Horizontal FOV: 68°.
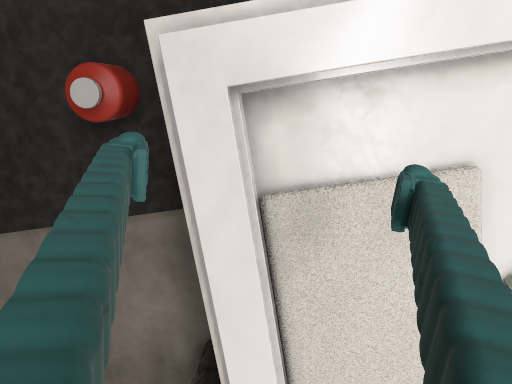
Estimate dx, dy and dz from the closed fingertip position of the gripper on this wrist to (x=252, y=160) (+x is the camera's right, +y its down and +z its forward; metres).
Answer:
(-0.017, -0.032, 0.229)

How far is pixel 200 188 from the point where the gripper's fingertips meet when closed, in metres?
0.20

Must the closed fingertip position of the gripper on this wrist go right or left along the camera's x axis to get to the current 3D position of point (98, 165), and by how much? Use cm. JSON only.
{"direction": "left", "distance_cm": 10.0}

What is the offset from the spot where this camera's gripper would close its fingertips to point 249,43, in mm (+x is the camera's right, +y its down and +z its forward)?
(-19, -158, 132)

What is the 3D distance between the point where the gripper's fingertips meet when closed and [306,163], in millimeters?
236

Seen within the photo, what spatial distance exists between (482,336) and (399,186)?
0.599 ft

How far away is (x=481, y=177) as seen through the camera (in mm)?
507

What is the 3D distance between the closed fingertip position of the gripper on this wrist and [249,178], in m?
0.20

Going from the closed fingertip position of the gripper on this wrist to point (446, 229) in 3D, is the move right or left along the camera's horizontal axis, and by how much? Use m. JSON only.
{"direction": "right", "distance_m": 0.074}

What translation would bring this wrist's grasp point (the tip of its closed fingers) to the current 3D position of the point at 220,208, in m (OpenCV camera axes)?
(-0.058, 0.033, 0.186)

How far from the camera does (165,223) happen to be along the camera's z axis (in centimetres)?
146.3

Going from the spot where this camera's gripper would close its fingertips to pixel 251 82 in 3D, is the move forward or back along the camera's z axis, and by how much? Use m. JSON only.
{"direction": "forward", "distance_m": 0.144}

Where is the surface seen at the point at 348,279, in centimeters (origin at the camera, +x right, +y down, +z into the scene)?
(13.3, 12.6, 54.9)

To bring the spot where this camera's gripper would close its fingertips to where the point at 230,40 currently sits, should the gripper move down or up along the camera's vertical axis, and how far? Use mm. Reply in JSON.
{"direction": "up", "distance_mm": 161}

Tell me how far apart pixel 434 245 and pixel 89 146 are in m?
1.40

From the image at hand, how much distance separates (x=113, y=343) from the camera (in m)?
1.62

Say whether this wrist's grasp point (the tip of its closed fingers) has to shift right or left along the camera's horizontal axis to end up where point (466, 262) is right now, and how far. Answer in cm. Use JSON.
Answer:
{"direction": "right", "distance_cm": 6.4}

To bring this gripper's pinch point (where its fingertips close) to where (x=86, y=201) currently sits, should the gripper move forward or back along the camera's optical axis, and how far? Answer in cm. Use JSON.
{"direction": "back", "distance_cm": 14.8}

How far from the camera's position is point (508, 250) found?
0.55 meters

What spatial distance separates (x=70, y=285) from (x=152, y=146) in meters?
1.32
